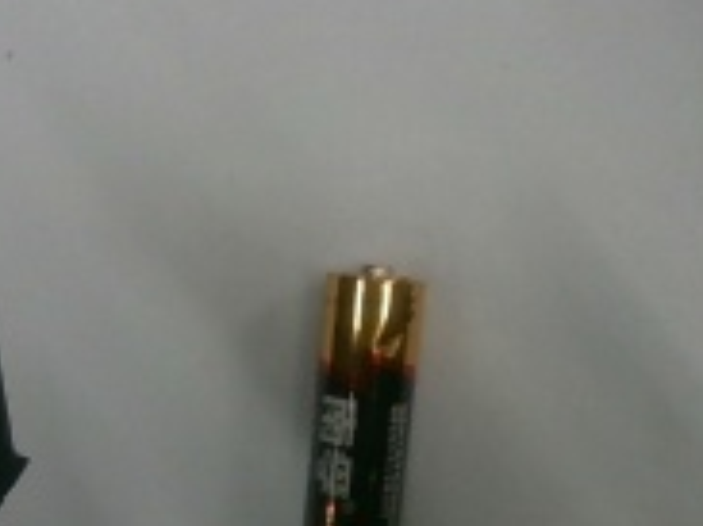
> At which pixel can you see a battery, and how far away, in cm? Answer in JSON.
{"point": [359, 447], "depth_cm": 11}
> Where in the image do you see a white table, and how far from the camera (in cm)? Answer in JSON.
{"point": [601, 71], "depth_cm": 13}
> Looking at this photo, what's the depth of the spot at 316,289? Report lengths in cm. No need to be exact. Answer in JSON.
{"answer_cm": 13}
